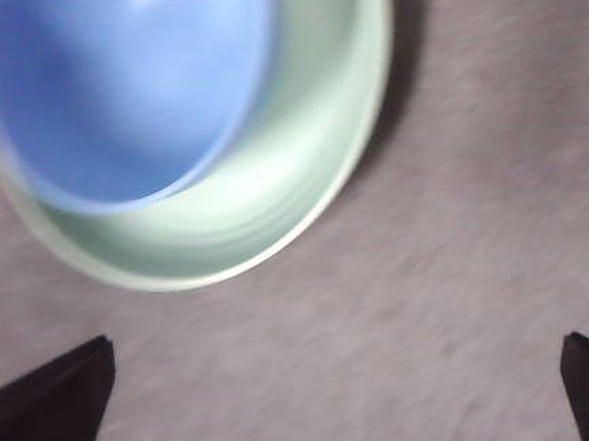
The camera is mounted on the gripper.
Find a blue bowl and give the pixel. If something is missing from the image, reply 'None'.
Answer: column 117, row 41
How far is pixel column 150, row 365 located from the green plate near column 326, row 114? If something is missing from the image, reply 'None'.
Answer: Close to 15.1cm.
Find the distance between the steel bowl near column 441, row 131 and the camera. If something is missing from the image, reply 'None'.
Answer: None
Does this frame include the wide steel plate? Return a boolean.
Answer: false
